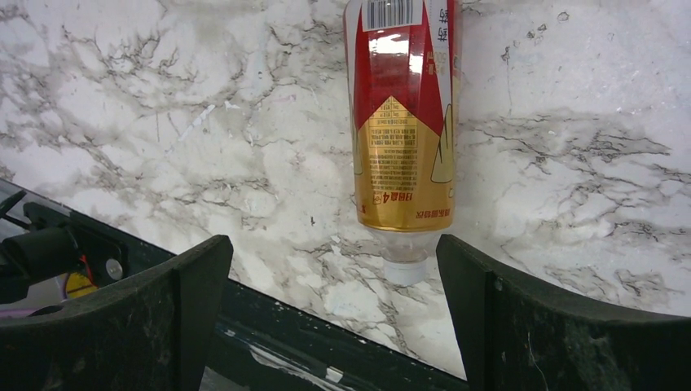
### What is the position of the bottle in cm, measured from the camera along the axes x forward, y right, z up?
(18.6, 2.9, 8.7)

